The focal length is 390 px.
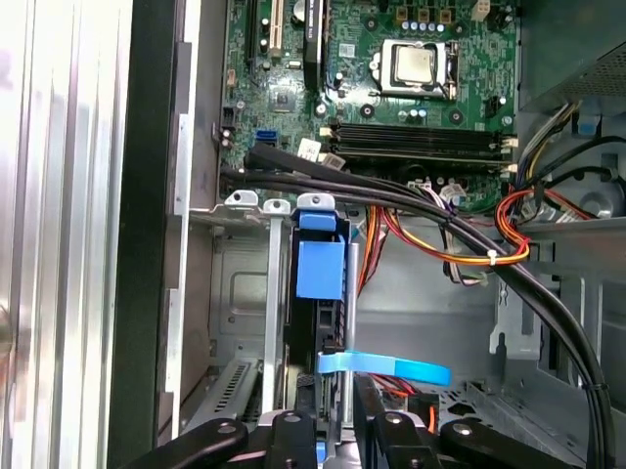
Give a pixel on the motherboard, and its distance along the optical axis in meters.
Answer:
[380,68], 0.318 meters

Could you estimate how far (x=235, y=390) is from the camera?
0.827ft

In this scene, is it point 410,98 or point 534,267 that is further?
point 410,98

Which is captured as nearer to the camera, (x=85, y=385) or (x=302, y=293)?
(x=302, y=293)

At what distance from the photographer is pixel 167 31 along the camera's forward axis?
16.1cm

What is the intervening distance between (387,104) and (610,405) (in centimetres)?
25.2

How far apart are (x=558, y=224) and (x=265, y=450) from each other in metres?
0.243

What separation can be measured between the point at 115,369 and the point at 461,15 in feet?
1.184

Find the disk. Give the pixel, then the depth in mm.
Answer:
[321,268], 176 mm

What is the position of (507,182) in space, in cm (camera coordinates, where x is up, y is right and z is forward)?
(4.8, 16.1, 32.0)

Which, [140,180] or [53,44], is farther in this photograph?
[53,44]

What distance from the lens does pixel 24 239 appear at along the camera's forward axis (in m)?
0.331

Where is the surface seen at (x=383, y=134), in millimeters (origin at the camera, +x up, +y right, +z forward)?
(86, 58, 315)

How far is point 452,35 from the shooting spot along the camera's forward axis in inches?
12.75

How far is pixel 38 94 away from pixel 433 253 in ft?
1.167

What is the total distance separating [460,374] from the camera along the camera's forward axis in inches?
13.11

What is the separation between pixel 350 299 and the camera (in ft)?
0.613

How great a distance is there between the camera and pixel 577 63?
0.862ft

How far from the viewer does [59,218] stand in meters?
0.332
